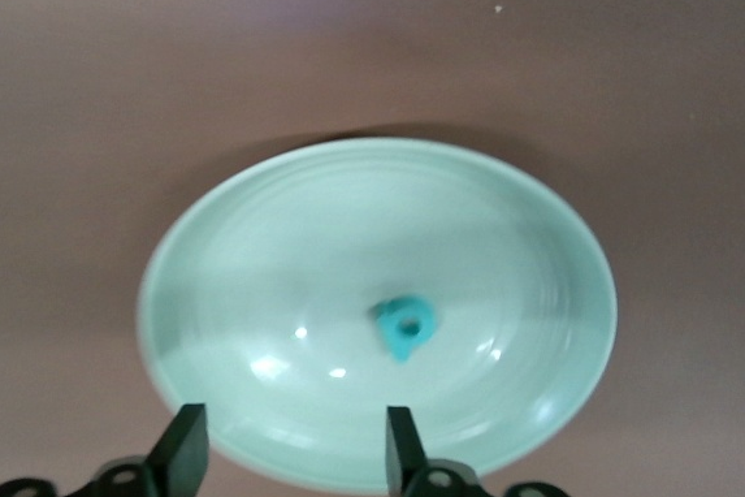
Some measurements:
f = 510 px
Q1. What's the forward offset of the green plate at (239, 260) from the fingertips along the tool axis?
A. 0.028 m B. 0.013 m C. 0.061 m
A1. C

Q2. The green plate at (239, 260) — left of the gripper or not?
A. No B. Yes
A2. B

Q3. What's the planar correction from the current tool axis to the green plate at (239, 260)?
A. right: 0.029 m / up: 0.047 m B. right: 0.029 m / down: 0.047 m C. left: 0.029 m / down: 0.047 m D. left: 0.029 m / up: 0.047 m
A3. D

